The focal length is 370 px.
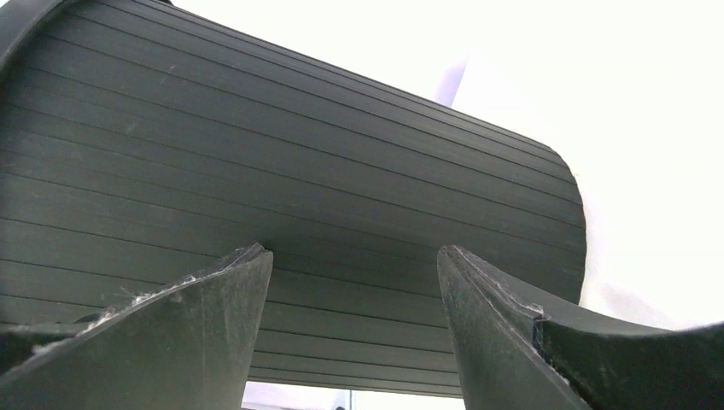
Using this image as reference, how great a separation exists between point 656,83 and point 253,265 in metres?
0.19

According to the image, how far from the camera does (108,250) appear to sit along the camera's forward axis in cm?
12.2

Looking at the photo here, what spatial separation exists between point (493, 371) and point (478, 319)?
0.01 metres

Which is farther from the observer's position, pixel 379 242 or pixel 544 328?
pixel 379 242

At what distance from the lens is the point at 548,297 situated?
0.299 feet

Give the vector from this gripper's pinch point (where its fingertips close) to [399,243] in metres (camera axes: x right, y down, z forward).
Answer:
(0.020, -0.001, 0.009)

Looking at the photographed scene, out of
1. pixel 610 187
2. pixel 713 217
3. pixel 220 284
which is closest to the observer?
pixel 220 284

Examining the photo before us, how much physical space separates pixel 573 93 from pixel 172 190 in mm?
225

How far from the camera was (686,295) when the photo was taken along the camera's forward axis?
0.428 ft

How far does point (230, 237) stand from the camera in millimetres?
136

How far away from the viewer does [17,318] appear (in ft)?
0.38

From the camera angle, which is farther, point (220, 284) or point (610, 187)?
point (610, 187)

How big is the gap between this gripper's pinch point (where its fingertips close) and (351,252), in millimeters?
2

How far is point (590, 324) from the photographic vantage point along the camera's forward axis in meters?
0.07

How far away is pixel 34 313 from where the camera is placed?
116 mm

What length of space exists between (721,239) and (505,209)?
3.02 inches

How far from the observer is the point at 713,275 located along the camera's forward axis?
12.4 centimetres

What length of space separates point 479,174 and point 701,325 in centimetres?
9.8

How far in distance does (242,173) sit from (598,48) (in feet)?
0.69

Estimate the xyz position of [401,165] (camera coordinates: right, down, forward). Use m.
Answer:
(0.019, -0.017, 0.167)

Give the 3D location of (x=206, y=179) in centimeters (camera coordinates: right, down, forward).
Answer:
(-5.7, -0.9, 13.7)

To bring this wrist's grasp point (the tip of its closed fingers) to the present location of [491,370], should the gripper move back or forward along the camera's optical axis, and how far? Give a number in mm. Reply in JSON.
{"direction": "back", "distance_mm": 59}

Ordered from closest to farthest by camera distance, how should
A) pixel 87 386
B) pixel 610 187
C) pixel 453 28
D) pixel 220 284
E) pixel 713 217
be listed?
pixel 87 386 → pixel 220 284 → pixel 713 217 → pixel 610 187 → pixel 453 28

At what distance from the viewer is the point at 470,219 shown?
0.17 m

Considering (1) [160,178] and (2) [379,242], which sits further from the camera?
(2) [379,242]

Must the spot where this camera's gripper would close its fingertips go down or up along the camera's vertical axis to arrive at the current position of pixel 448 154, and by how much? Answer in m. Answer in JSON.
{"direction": "up", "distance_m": 0.042}

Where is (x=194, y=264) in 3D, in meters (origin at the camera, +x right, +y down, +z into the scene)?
(-0.058, 0.022, 0.130)
